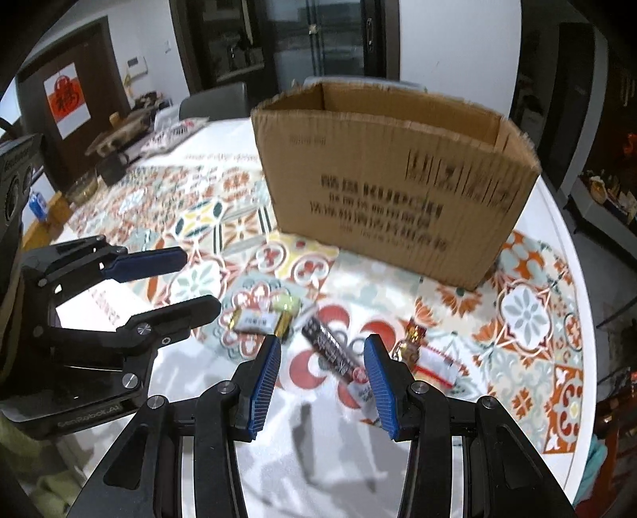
Next, the distance between pixel 483,118 and pixel 483,229.
a: 83mm
b: 277mm
c: 46mm
d: 152mm

d: 152mm

How much distance lies between pixel 288,198 and pixel 229,95, point to point?
a: 375mm
b: 804mm
c: 175mm
d: 1720mm

b: 804mm

I want to know how far pixel 507,181 is from the camera.
a: 35mm
b: 19mm
c: 119mm
d: 64mm

c: 119mm

Estimate how far from the lens pixel 483,229 is.
a: 159mm
b: 330mm

a: 159mm

